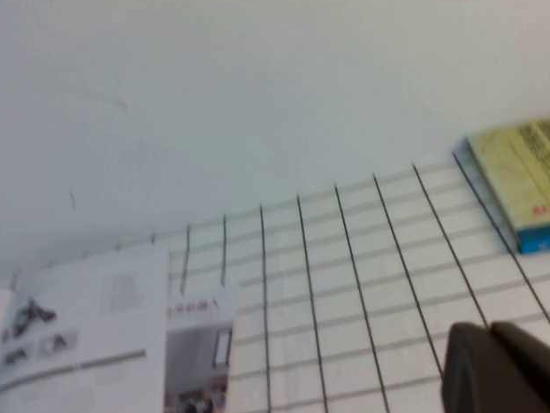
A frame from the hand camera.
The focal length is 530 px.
> Along the viewing direction, how far away is pixel column 430, row 34?
[A] 55.7 centimeters
[B] 30.1 centimeters
A
> Can you see whether pixel column 511, row 286 or pixel column 156, row 192 is farther from the camera?
[A] pixel column 156, row 192
[B] pixel column 511, row 286
A
> How much farther than pixel column 229, row 399 is pixel column 503, row 126 from the camera?
[A] 29.9 centimeters
[B] 16.5 centimeters
B
